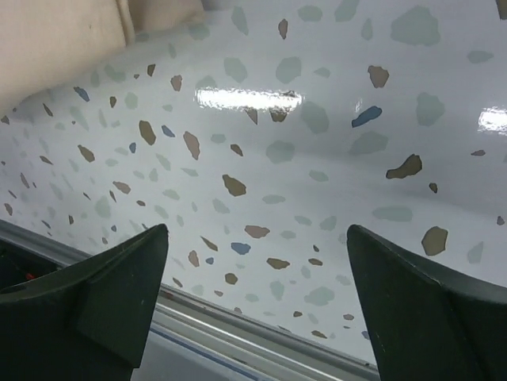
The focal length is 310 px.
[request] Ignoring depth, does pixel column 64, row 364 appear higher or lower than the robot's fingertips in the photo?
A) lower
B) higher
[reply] A)
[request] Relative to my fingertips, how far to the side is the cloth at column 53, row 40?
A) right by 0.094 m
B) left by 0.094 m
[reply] B)
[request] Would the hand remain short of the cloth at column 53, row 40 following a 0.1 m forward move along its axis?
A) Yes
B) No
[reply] B)
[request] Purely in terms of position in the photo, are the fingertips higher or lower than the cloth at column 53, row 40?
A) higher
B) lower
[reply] B)
